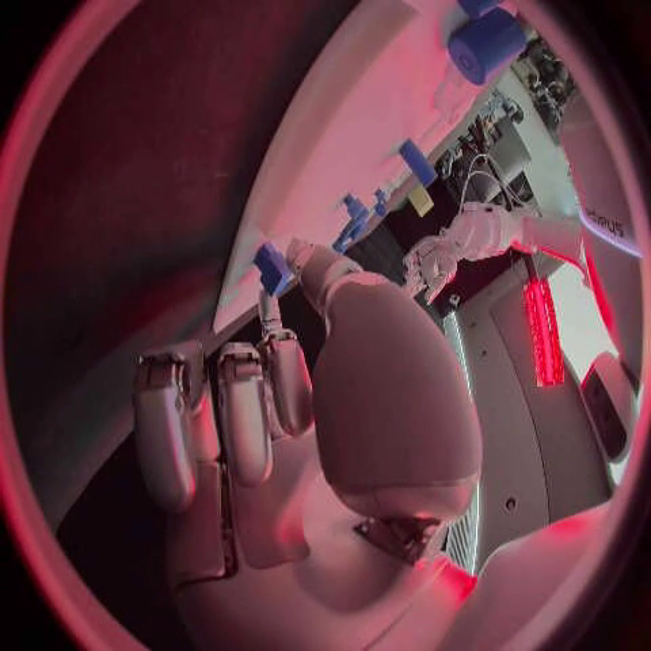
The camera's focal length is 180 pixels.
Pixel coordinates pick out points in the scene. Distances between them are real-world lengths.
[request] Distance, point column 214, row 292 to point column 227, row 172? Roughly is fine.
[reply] My estimate is 8 cm.
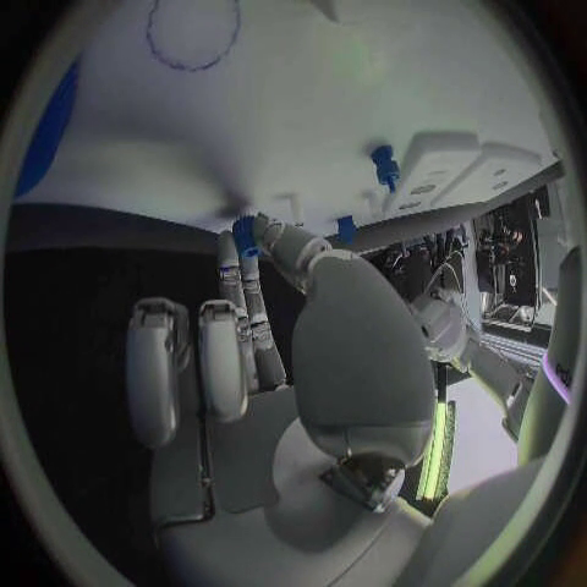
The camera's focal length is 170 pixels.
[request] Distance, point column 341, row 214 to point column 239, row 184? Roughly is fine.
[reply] My estimate is 13 cm.
